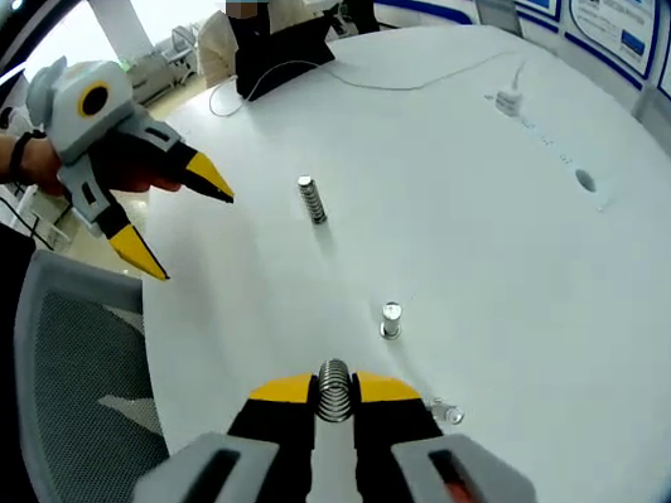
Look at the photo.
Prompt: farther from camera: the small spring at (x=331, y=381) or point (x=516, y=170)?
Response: Point (x=516, y=170).

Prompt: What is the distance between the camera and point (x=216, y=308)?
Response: 0.240 metres.

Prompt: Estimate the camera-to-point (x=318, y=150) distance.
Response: 0.324 metres.

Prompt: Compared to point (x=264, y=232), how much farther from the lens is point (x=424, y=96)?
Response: 0.082 metres.

